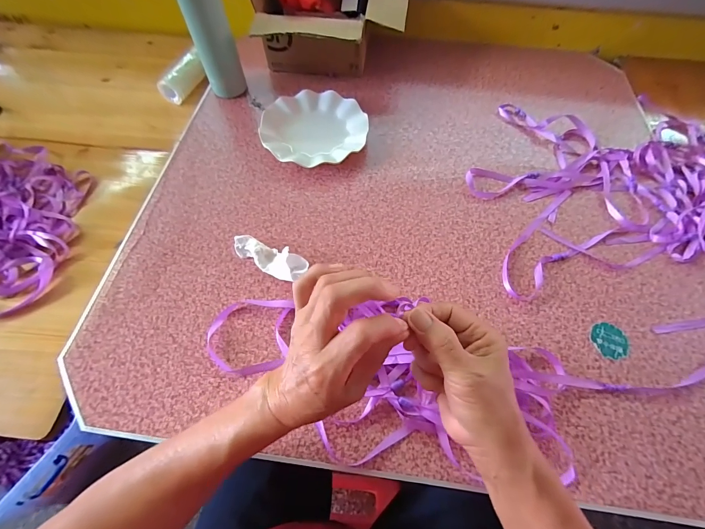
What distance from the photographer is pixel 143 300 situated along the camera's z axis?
0.423 m

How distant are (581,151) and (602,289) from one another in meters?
0.268

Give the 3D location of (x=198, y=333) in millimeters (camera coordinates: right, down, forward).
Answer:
(-194, 86, 405)

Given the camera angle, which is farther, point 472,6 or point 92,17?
point 92,17

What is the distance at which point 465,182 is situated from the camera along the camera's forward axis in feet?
1.705

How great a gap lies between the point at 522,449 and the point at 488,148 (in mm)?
483

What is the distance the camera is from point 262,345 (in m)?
0.400

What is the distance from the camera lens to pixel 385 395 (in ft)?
1.188

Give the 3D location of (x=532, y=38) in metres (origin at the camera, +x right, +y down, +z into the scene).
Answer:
(0.386, -0.487, 0.693)

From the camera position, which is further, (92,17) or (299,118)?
(92,17)

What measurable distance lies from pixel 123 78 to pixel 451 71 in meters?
0.677

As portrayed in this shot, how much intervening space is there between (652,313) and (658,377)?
84mm

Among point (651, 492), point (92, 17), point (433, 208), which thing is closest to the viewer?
point (651, 492)

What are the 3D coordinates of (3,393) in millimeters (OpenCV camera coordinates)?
(-427, 157, 394)

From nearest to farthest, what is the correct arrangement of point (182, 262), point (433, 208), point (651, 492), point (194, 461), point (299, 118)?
point (194, 461)
point (651, 492)
point (182, 262)
point (433, 208)
point (299, 118)

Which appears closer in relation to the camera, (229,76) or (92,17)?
(229,76)

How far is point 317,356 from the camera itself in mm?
228

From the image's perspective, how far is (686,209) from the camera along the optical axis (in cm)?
48.7

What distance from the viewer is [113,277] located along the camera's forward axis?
0.436 metres

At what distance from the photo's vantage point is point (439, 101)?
24.44 inches

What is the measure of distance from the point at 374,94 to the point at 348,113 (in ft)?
0.306

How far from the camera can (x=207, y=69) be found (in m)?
0.566

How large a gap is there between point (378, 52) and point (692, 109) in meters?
0.634
